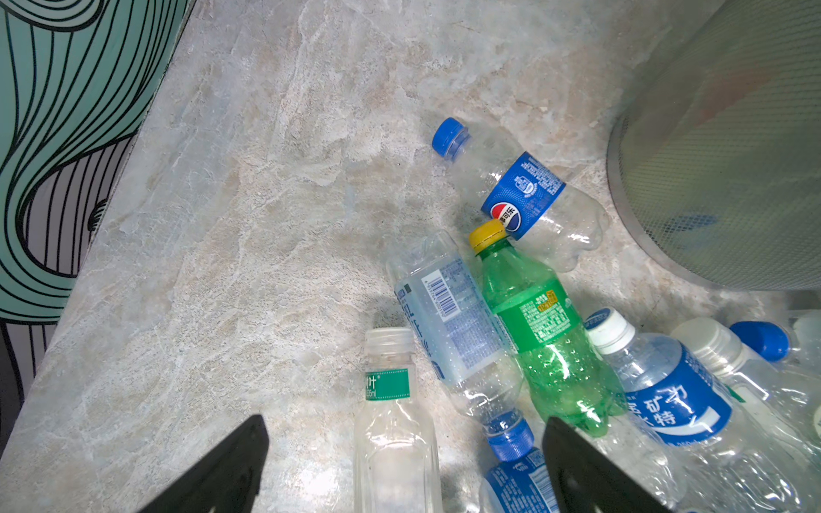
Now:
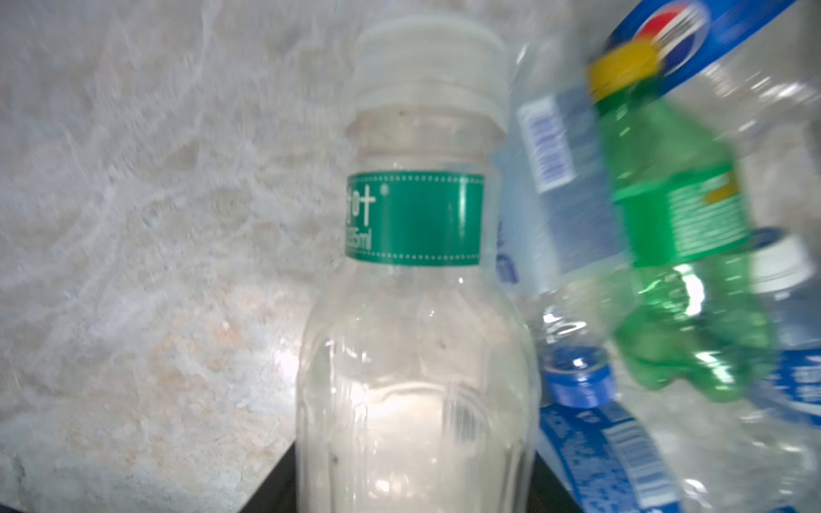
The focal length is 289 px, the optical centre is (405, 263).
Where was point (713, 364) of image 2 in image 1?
[584, 409]
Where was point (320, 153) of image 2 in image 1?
[315, 308]
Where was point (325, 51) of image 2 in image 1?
[313, 246]
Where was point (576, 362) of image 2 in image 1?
[502, 425]
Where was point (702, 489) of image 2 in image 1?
out of view
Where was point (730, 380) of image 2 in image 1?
[598, 418]
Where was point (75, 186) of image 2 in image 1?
[157, 360]
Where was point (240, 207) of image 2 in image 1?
[265, 354]
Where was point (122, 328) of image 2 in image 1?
[184, 460]
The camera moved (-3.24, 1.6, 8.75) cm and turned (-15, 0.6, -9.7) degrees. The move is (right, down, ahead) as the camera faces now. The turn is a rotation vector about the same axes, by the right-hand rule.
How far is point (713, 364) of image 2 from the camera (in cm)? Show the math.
Same point in image 1: (584, 409)
Lens distortion: small, but non-square pixels can throw off triangulation
Depth by eye ≈ 13.0 cm
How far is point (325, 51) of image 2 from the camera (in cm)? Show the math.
Same point in image 1: (313, 246)
Lens distortion: small, but non-square pixels can throw off triangulation
Depth by eye ≈ 16.3 cm
